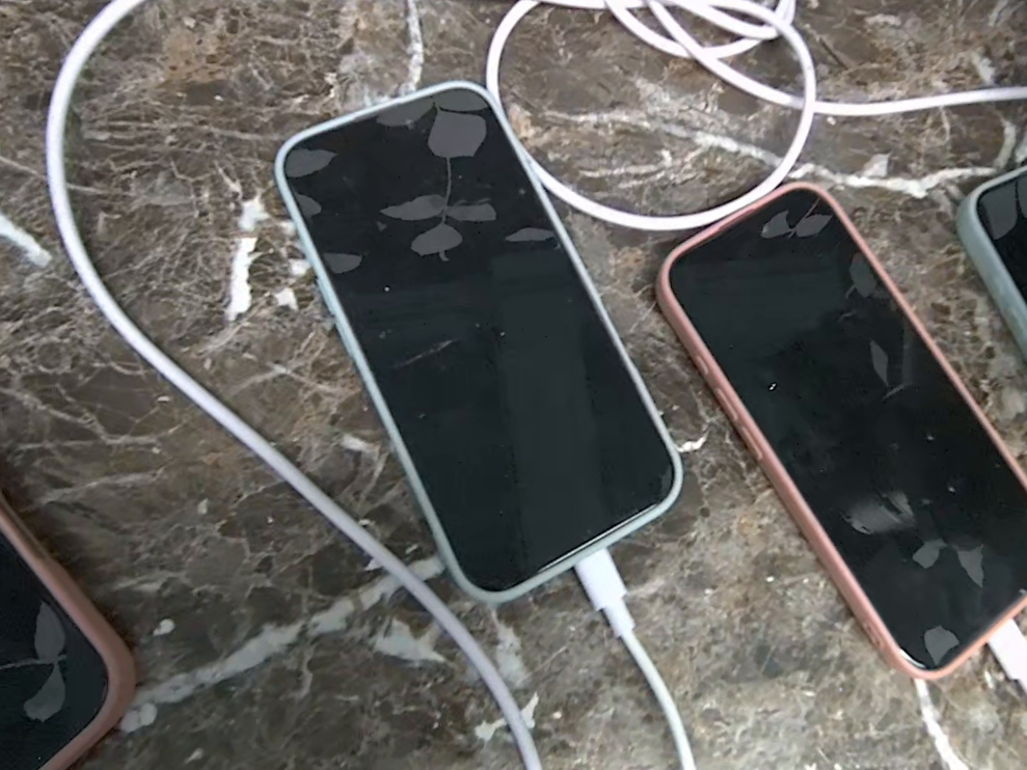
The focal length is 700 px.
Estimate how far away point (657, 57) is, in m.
0.27
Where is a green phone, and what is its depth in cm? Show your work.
Position in the image: (478, 327)
Edge pixels: (362, 111), (583, 552)
Size in the image = √((583 − 362)² + (552 − 111)²) = 493 px
Actual size ≈ 14.9 cm
Distance = focal length × actual size / size in the image = 700 × 14.9 / 493 = 21.2 cm
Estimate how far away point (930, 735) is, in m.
0.21
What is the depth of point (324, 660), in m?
0.19
